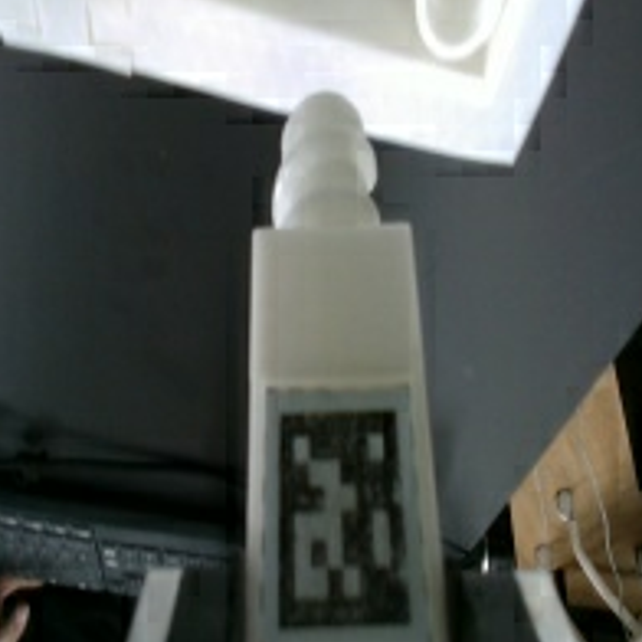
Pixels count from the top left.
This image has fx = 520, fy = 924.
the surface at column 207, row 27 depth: 20.2 cm
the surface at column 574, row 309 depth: 33.5 cm
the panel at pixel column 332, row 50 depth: 20.7 cm
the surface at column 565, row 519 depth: 212.0 cm
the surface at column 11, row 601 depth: 53.1 cm
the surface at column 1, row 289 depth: 33.1 cm
